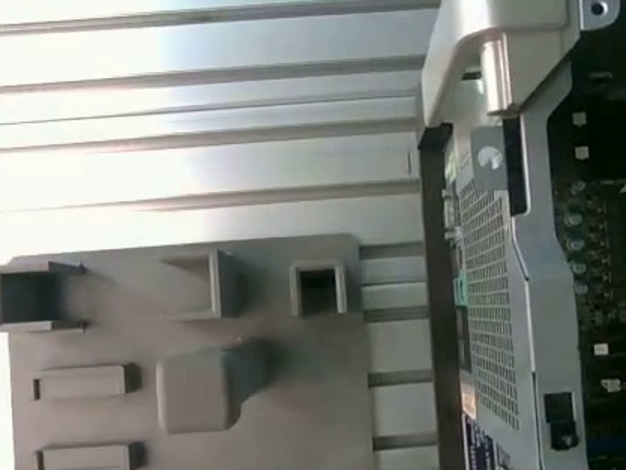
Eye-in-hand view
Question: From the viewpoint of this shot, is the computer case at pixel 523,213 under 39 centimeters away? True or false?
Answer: True

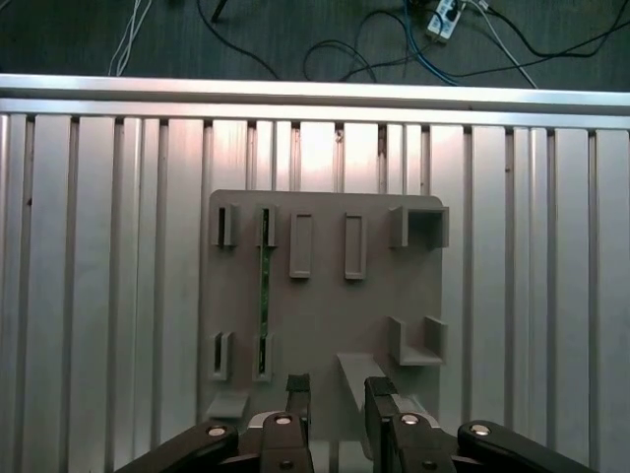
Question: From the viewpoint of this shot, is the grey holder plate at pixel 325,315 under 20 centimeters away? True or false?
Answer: False

